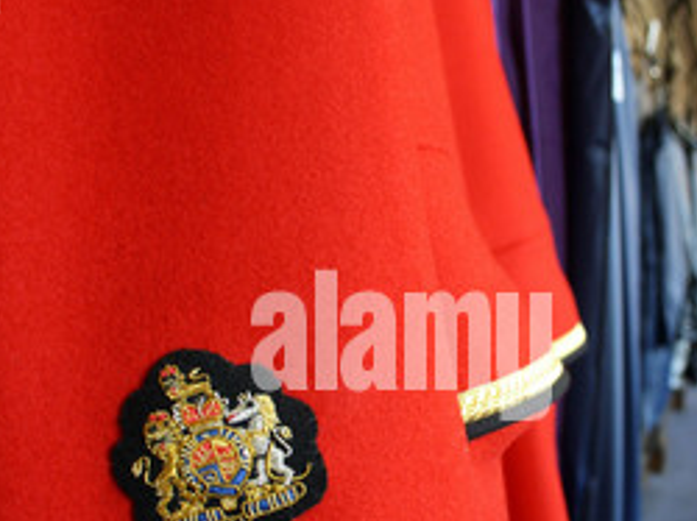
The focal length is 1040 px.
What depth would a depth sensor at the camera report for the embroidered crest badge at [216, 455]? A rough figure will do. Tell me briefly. Roughly 0.26 m.
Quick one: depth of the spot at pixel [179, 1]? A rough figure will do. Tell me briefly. Around 0.27 m.
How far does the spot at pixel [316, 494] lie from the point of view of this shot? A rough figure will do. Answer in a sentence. It's 0.27 m away.
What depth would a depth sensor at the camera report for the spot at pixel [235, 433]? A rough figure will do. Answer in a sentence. The spot at pixel [235, 433] sits about 0.26 m away.
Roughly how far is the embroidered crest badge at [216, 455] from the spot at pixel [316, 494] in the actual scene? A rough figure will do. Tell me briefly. approx 0.03 m
